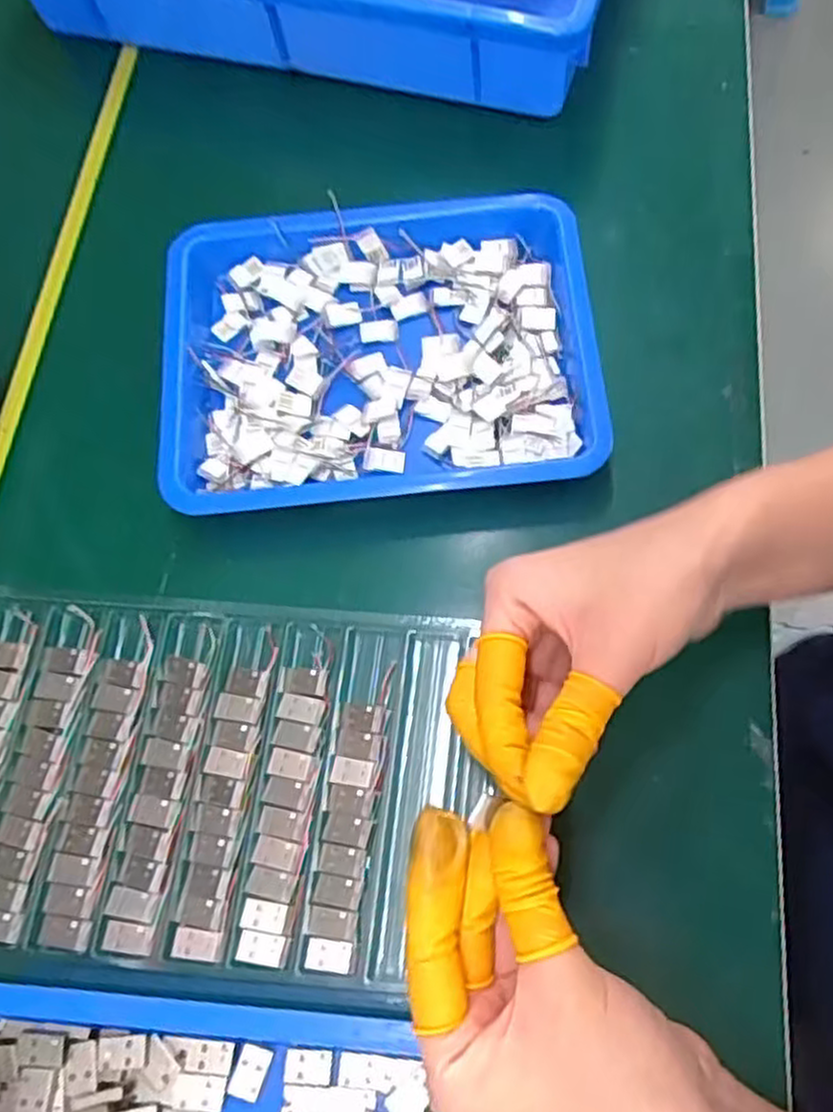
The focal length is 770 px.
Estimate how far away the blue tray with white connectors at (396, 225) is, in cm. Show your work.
Opposite edges: (162, 373), (596, 333)
Actual size ≈ 22.5 cm
Apparent size = sqrt((596 - 162)^2 + (373 - 333)^2) = 436 px
Distance from the camera = focal length * actual size / apparent size = 770 * 22.5 / 436 = 39.7 cm
